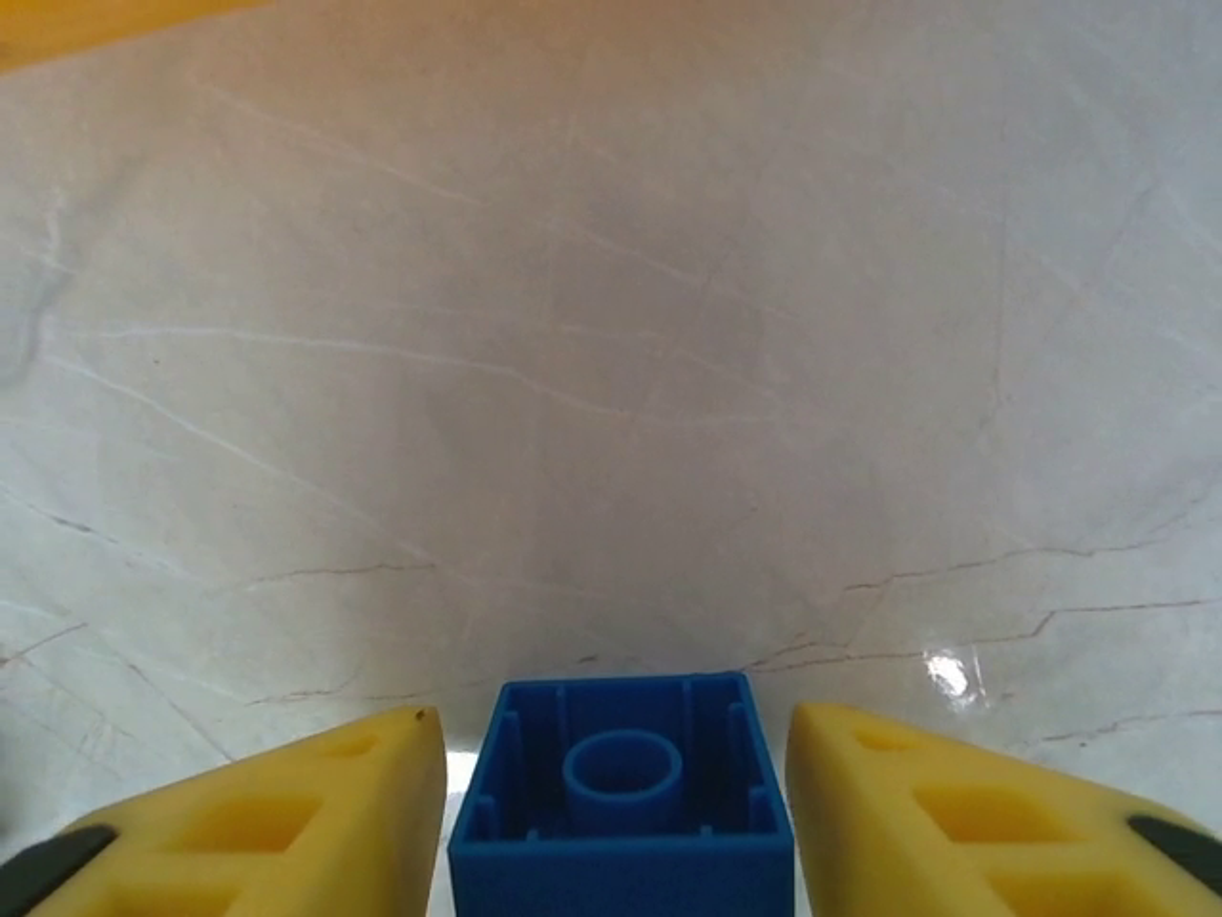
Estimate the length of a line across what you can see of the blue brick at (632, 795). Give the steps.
Physical size ≈ 3.2 cm
Opposite edges: (468, 795), (779, 795)
Size in pixels = 779 − 468 = 311 px
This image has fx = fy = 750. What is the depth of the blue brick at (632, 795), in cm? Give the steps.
Depth = focal length × physical size ÷ size in pixels = 750 × 3.2 ÷ 311 = 7.7 cm
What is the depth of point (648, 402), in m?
0.090
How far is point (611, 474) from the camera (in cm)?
9.2
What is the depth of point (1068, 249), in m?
0.084
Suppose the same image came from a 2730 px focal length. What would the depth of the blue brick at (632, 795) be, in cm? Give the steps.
Depth = focal length × physical size ÷ size in pixels = 2730 × 3.2 ÷ 311 = 28.1 cm
